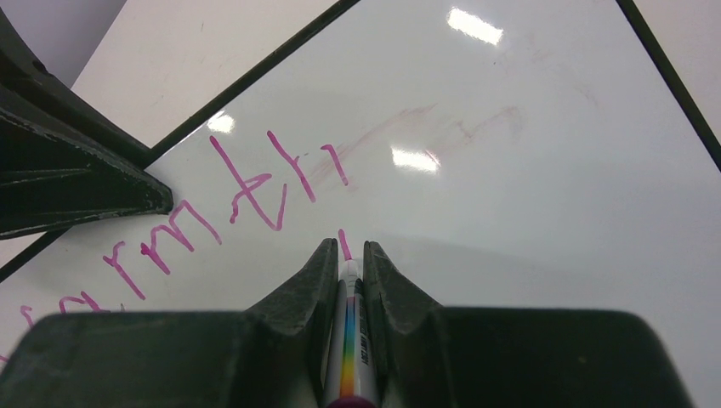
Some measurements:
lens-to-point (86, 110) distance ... 17 cm.
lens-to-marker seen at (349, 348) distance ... 8 cm.
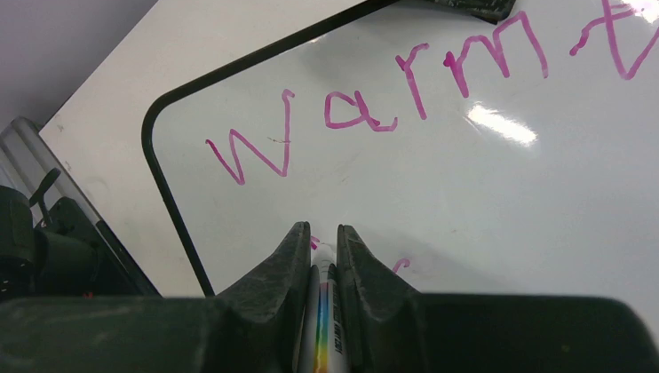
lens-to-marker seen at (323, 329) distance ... 8 cm.
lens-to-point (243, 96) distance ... 18 cm.
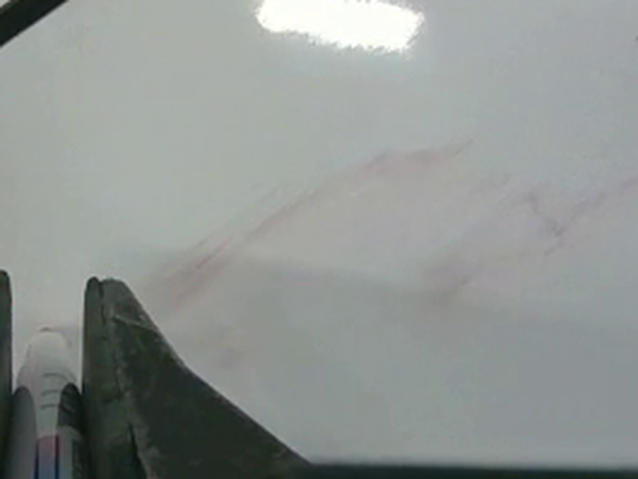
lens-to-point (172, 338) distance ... 20 cm.
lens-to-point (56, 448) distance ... 10 cm.
